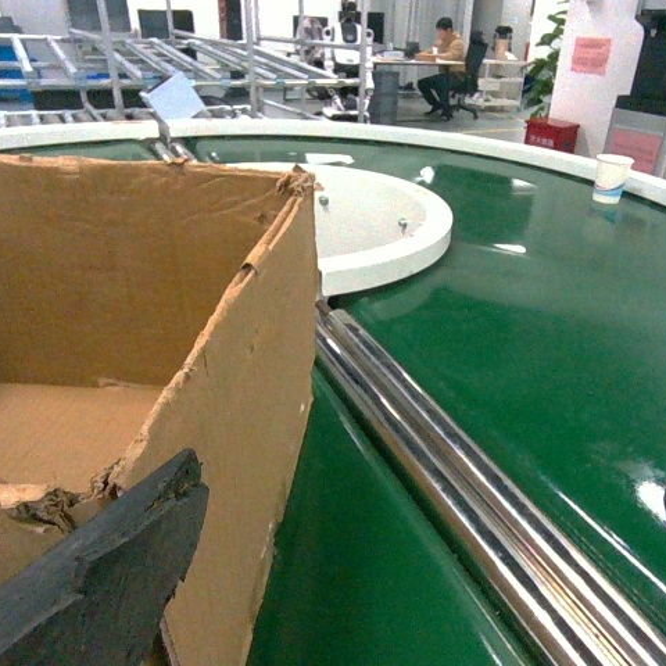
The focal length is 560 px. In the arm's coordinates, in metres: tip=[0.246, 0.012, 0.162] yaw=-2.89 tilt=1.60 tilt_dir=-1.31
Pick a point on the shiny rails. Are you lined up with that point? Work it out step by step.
Shiny rails: pixel (486, 500)
Where the gripper would land, going straight down: below the picture
Offset right in the picture ≈ 0.074 m
Offset up in the picture ≈ 0.236 m
Picture right, in the arm's axes = (cos(yaw), sin(yaw)) = (cos(-2.89), sin(-2.89)) = (-0.969, -0.249)
Picture up, in the arm's axes = (-sin(yaw), cos(yaw)) = (0.249, -0.969)
Move = offset right · picture right + offset up · picture up = 0.074 · (-0.969, -0.249) + 0.236 · (0.249, -0.969) = (-0.013, -0.247) m
Target = tip + move = (0.246, 0.012) + (-0.013, -0.247) = (0.233, -0.235) m
Distance to move = √((-0.013)² + (-0.247)²) = 0.247 m
Lined up (within 0.02 m)? 0.247 ≥ 0.02, so no
